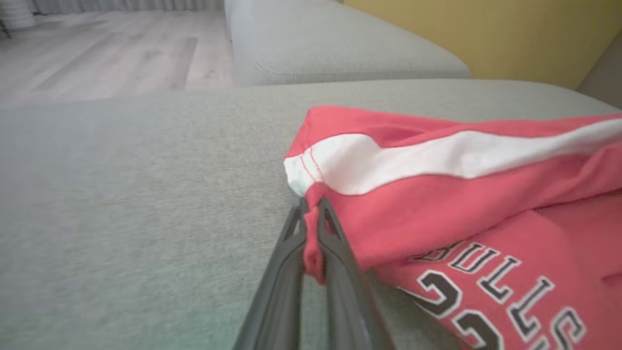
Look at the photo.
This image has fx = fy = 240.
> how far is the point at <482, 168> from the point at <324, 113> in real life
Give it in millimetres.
104
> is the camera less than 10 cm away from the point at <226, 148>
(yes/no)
No.
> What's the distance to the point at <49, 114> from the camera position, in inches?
8.7
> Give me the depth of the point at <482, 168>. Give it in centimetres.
12.5
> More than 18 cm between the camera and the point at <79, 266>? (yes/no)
No.
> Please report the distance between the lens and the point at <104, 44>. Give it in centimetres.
162.0
